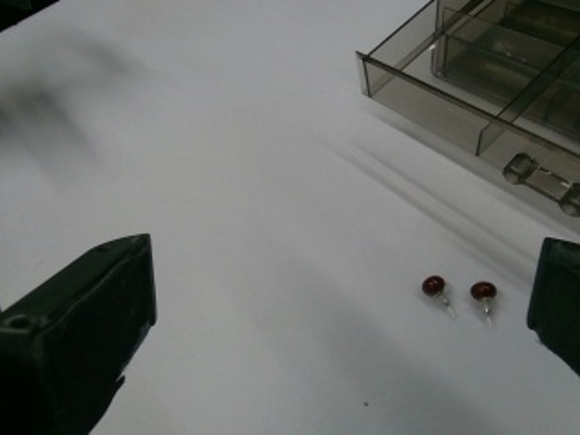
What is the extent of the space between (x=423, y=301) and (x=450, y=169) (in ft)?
0.274

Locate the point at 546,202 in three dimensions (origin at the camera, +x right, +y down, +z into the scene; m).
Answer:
(0.135, -0.008, 0.203)

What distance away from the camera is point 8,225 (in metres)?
0.298

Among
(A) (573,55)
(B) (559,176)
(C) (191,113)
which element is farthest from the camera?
(C) (191,113)

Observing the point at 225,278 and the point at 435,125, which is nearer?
the point at 435,125

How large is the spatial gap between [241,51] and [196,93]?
0.189 ft

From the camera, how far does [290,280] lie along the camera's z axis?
0.707ft

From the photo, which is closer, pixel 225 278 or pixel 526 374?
pixel 526 374

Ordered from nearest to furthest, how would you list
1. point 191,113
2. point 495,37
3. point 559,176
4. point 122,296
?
1. point 122,296
2. point 559,176
3. point 495,37
4. point 191,113

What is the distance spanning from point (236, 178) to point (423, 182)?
0.394ft

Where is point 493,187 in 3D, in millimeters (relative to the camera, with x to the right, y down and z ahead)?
(113, -17, 215)

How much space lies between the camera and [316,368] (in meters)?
0.187

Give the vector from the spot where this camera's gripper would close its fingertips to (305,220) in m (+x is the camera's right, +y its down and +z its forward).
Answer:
(-0.003, -0.005, 0.122)

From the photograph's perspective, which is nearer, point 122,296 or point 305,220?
point 122,296

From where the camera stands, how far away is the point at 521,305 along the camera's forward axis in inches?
7.03

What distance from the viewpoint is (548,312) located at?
0.258ft

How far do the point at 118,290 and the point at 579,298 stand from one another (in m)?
0.085

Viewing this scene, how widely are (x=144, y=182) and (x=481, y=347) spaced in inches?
9.33

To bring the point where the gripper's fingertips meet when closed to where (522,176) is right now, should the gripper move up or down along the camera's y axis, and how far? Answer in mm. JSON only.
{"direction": "up", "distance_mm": 23}

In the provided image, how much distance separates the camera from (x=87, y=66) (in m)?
0.400

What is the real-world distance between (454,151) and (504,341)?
114mm

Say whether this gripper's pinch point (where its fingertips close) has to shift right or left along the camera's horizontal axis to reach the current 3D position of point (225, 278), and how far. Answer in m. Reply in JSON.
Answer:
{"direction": "left", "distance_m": 0.048}

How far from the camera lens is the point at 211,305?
0.220 m

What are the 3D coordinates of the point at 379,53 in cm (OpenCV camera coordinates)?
(4.8, -8.8, 21.0)

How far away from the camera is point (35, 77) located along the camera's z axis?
415mm

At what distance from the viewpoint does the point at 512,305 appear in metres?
0.180

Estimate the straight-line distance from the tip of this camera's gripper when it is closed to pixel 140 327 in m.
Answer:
0.055
